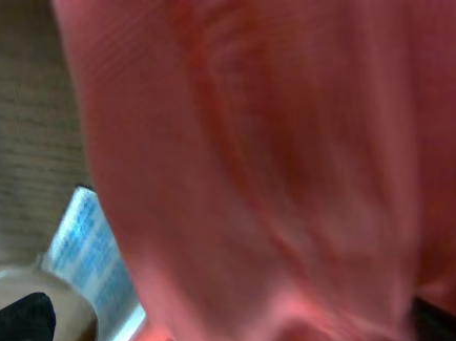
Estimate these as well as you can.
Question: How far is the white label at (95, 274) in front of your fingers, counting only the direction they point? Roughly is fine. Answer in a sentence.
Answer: Ignoring sideways offset, the white label at (95, 274) is ahead of the fingertips along the approach axis by 1 centimetre.

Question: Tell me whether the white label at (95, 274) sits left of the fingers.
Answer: yes

